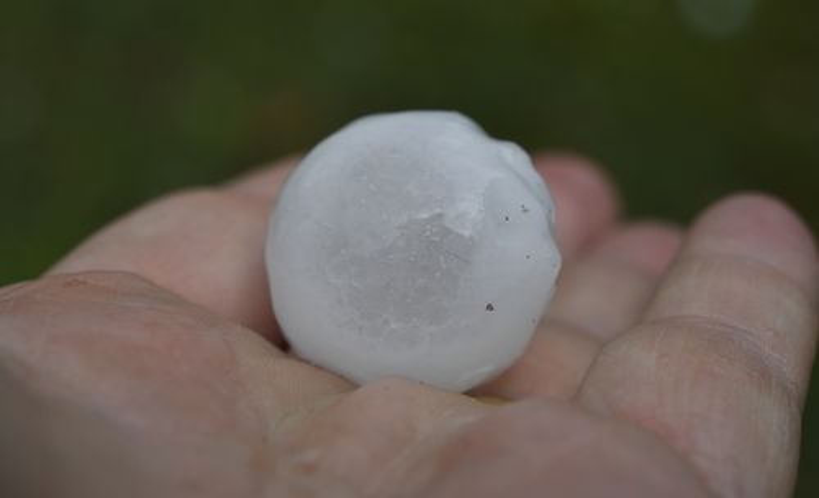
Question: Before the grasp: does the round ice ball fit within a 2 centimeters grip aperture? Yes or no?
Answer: no

